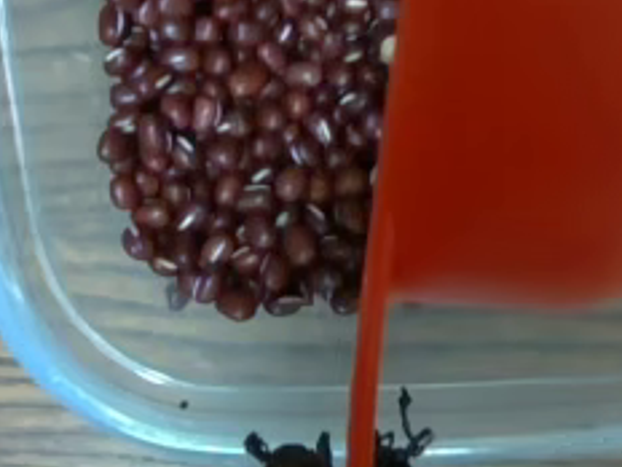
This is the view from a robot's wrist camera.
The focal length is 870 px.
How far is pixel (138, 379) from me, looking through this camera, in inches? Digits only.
8.9
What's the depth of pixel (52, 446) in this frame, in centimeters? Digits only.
23.4
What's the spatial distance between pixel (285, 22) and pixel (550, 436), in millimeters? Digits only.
126
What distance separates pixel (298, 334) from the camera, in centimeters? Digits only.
21.9
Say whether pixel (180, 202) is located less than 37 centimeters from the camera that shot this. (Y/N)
Y
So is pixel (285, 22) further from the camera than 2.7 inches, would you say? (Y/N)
Y
